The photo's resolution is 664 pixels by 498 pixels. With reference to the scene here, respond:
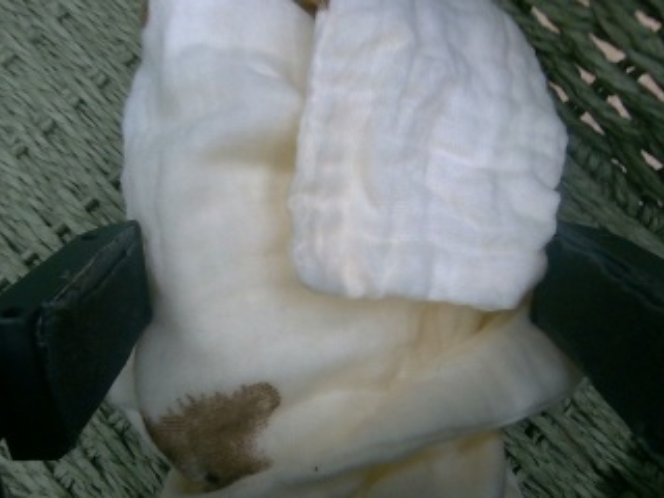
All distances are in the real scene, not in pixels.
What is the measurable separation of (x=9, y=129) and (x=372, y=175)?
0.109 m

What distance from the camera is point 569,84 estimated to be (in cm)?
11.6

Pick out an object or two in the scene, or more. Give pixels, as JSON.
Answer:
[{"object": "white cloth", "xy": [324, 237]}]

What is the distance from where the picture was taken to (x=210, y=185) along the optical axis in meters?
0.083

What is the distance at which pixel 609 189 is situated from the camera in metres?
0.132

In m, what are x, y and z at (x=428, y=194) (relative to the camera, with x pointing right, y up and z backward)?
(0.017, 0.010, -0.079)

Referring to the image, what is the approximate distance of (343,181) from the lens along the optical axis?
79 millimetres

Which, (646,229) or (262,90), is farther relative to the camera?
(646,229)

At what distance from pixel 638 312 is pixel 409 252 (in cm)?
3.5

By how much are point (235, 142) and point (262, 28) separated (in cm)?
2.3

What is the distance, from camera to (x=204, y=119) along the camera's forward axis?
0.281 feet

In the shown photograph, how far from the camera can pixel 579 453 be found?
12.5 cm

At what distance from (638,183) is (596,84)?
32mm

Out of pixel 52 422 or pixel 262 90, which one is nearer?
pixel 52 422

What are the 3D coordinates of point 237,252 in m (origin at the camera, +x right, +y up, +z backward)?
(-0.017, -0.001, -0.081)

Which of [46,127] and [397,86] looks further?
[46,127]

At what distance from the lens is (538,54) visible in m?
0.116

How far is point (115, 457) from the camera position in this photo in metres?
0.116
